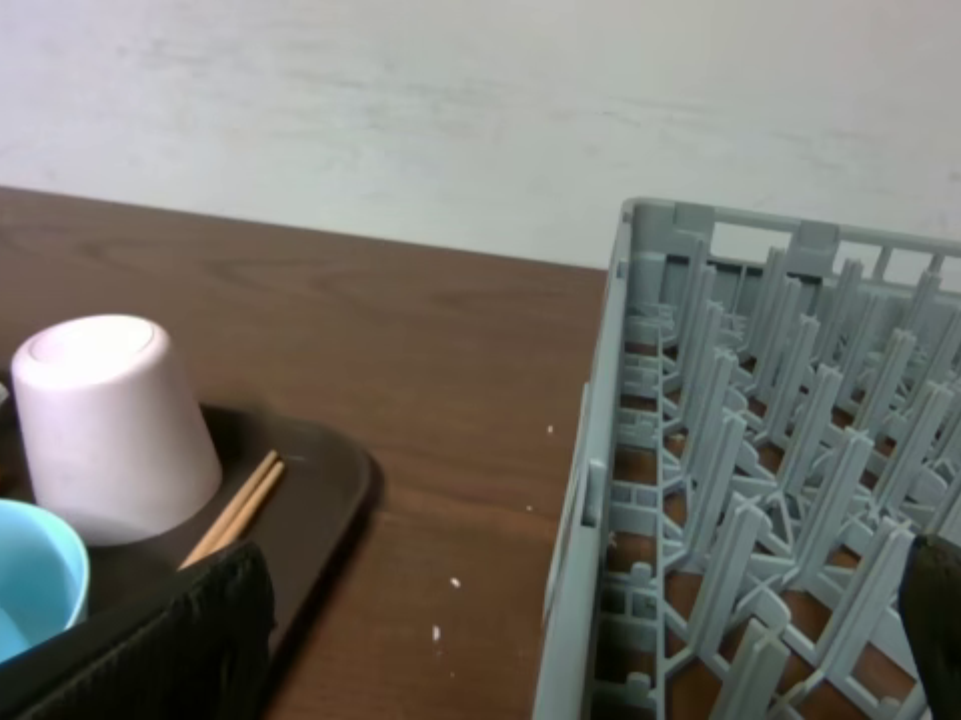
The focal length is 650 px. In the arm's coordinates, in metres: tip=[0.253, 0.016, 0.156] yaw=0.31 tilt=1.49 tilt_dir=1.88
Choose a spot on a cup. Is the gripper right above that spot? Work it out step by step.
Cup: pixel (121, 453)
Where the gripper would land: below the picture
Gap right in the picture ≈ -0.181 m
Gap up in the picture ≈ 0.148 m
Picture right, in the arm's axes = (cos(yaw), sin(yaw)) = (cos(0.31), sin(0.31)) = (0.952, 0.305)
Picture up, in the arm's axes = (-sin(yaw), cos(yaw)) = (-0.305, 0.952)
Move = gap right * picture right + gap up * picture up = -0.181 * (0.952, 0.305) + 0.148 * (-0.305, 0.952) = (-0.217, 0.086) m
New position = tip + move = (0.253, 0.016) + (-0.217, 0.086) = (0.036, 0.102) m
Distance to move = sqrt((-0.217)^2 + 0.086^2) = 0.233 m
Lined up (within 0.02 m)? 0.233 >= 0.02, so no
